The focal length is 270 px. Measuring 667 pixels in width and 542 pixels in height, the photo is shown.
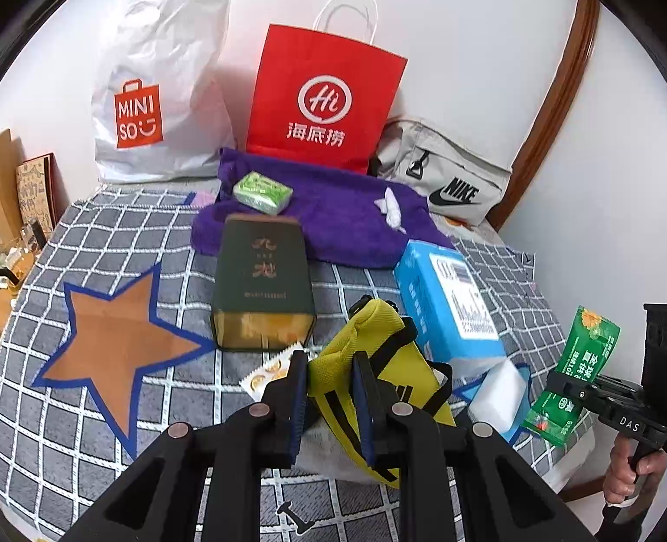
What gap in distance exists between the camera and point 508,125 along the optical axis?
534 millimetres

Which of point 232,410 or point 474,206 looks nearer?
point 232,410

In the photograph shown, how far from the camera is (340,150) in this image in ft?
1.44

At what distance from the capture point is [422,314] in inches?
10.62

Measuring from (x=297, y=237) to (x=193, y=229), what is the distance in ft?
0.41

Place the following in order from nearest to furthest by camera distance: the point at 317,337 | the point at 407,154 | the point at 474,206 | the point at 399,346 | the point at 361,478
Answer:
the point at 399,346 → the point at 361,478 → the point at 317,337 → the point at 407,154 → the point at 474,206

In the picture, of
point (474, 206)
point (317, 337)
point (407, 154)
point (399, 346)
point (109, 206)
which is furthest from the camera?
point (474, 206)

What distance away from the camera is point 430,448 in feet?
0.18

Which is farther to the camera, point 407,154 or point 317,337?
point 407,154

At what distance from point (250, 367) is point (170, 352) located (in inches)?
2.88

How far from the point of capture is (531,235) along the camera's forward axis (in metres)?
0.62

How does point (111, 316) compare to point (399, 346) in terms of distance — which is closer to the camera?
point (399, 346)

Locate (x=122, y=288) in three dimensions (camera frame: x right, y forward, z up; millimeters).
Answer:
(-218, 213, -13)

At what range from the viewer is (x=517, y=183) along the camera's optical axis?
63.1 cm

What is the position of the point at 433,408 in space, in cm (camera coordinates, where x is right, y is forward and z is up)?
(6.1, 13.7, -8.1)

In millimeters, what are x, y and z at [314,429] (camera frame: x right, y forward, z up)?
(-14, 184, -125)

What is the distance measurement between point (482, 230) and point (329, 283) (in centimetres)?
49.5

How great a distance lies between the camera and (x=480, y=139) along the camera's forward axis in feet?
1.85

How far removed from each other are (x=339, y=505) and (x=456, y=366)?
0.541ft

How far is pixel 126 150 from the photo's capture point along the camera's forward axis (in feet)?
0.90

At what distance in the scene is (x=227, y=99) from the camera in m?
0.42

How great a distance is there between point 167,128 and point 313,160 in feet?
0.83

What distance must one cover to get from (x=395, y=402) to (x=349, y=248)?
0.784ft
